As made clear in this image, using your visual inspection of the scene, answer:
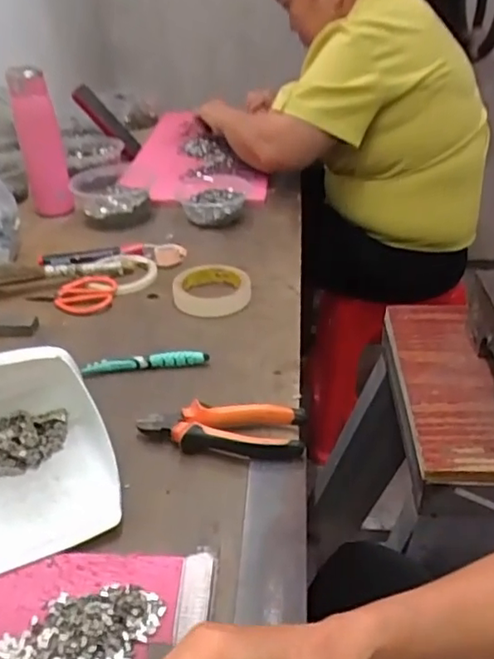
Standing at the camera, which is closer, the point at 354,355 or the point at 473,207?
the point at 473,207

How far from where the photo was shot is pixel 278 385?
2.004 ft

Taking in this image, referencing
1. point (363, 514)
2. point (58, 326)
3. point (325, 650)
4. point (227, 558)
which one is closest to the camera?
point (325, 650)

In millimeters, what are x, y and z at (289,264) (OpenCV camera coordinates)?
(59, -90, 827)

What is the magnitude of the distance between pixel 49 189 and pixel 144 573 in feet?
2.448

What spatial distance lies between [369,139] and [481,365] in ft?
1.838

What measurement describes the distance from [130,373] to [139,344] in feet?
0.280

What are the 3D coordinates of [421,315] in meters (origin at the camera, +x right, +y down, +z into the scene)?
(0.228, -0.018, 0.775)

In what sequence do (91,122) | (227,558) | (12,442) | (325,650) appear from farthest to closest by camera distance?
1. (91,122)
2. (12,442)
3. (227,558)
4. (325,650)

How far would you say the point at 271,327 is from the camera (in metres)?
0.697

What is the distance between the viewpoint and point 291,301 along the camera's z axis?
75.6 cm

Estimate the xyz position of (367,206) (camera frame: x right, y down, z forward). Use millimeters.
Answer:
(230, -235, 1140)

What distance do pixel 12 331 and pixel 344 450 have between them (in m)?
0.517

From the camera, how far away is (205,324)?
2.334 feet

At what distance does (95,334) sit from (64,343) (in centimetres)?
3.7

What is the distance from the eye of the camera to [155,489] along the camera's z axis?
50.3cm

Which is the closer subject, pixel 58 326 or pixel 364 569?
pixel 364 569

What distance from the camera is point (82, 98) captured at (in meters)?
1.156

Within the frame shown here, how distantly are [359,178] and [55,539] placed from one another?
885 mm

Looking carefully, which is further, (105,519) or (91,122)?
(91,122)

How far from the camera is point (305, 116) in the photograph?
3.437ft

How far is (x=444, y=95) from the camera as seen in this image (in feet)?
3.565

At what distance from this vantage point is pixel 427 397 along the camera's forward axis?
643mm
